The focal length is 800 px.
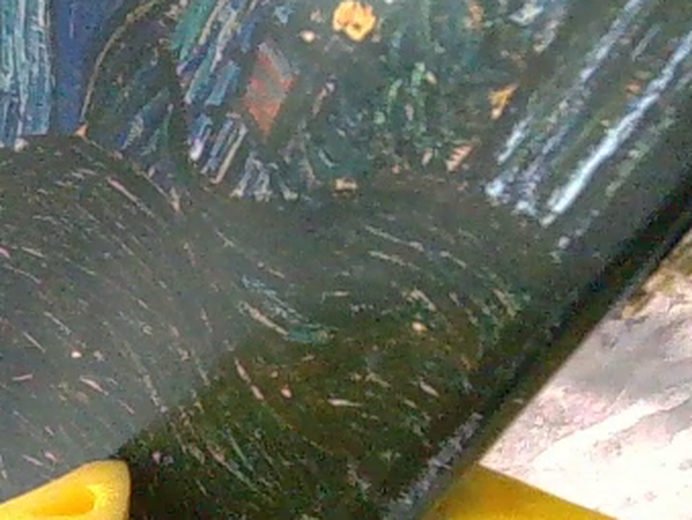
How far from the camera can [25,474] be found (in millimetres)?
98

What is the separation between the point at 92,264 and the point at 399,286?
0.114 ft

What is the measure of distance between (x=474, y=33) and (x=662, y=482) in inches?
4.59

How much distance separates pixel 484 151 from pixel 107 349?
0.155ft

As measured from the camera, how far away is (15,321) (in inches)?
3.58

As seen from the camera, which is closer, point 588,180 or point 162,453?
point 588,180

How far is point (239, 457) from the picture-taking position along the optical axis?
0.080 metres

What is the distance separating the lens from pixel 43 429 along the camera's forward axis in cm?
9.4

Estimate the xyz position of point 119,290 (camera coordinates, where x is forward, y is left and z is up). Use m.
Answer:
(0.081, 0.023, -0.003)

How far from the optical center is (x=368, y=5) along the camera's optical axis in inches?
2.34

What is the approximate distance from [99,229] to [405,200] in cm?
3.4

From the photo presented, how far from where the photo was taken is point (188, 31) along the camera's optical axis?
0.068 m

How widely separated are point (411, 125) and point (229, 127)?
17 mm

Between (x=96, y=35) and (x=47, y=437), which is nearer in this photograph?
(x=96, y=35)

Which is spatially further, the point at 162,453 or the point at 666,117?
the point at 162,453

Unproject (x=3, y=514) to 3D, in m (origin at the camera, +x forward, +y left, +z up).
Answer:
(0.077, 0.034, -0.025)

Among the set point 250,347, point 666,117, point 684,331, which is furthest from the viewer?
point 684,331

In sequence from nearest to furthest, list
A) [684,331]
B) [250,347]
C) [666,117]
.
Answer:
[666,117]
[250,347]
[684,331]

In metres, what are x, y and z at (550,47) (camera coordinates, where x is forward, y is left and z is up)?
(0.055, -0.014, 0.014)

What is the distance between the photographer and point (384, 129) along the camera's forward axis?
0.204 ft

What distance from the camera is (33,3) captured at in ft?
0.246

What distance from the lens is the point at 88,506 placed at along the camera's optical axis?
3.15 inches
